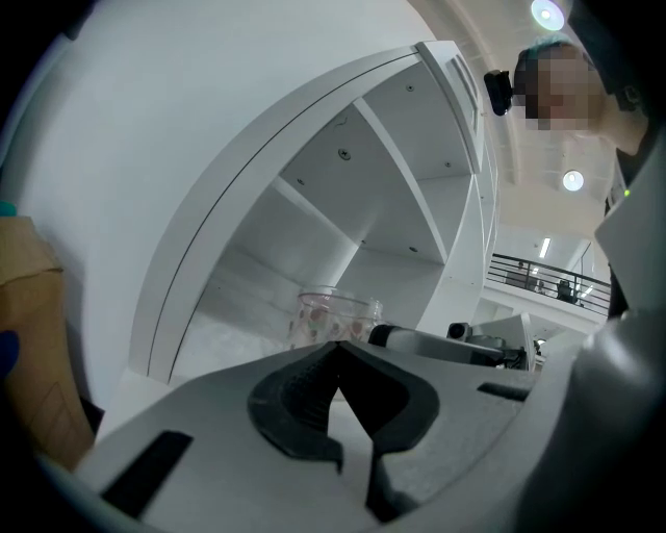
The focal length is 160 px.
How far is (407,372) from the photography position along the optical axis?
5.7 centimetres

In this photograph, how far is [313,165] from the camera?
0.189 metres

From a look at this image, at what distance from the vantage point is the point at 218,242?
7.0 cm

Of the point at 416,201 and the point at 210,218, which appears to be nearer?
the point at 210,218

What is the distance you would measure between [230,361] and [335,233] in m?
0.343

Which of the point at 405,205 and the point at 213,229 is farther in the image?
the point at 405,205

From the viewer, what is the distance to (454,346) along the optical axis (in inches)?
3.09

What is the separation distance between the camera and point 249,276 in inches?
11.38

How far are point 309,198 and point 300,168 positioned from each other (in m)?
0.088

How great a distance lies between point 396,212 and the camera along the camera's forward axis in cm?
19.1

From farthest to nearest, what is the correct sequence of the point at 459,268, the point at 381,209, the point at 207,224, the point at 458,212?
1. the point at 459,268
2. the point at 458,212
3. the point at 381,209
4. the point at 207,224

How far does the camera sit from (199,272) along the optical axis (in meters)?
0.067

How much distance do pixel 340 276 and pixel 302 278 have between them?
10.9cm

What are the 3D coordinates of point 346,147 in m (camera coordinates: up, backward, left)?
(0.118, -0.135, -0.011)

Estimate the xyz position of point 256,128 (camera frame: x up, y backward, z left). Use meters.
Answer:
(0.074, -0.064, 0.042)

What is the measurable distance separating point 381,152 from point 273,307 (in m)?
0.324

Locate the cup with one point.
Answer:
[332,315]

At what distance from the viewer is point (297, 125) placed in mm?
74
